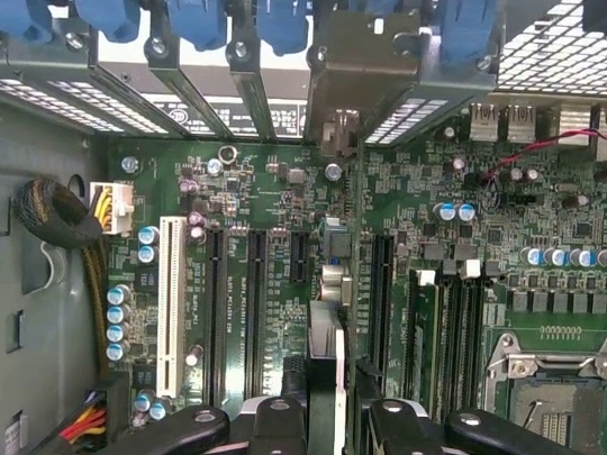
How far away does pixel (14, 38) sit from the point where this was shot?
approx. 108 mm
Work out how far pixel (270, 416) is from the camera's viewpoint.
approx. 99 mm
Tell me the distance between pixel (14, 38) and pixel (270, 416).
approx. 109 mm
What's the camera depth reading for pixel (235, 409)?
approx. 221 mm
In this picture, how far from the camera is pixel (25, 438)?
approx. 168 mm
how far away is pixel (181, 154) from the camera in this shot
approx. 219 mm
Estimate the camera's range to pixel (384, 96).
approx. 126 mm
